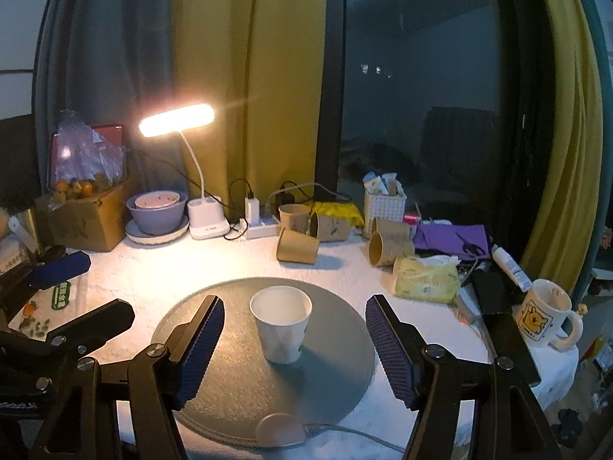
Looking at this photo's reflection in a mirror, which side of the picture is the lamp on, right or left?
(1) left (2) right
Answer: 2
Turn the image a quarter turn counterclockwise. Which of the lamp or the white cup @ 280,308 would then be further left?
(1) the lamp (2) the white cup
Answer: 1
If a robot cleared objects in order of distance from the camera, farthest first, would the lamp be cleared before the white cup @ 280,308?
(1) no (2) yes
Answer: 2
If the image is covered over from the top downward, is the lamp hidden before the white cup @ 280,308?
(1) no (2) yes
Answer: 2
